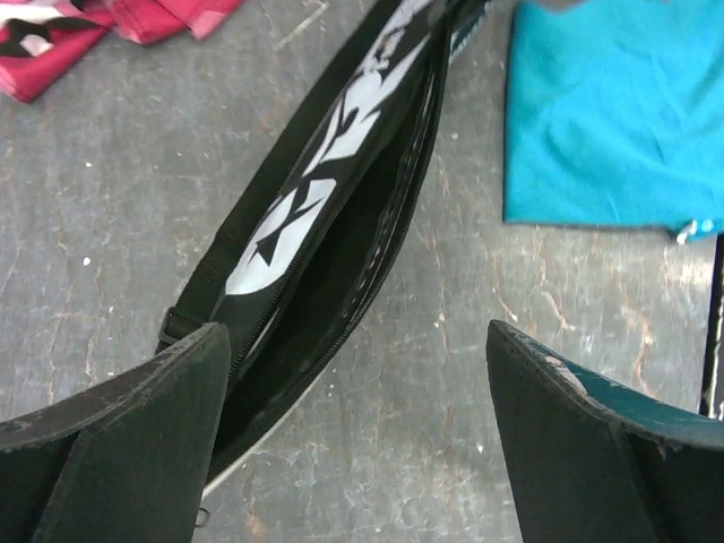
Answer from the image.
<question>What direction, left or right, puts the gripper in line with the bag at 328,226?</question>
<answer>left</answer>
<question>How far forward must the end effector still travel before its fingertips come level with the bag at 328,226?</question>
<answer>9.6 cm</answer>
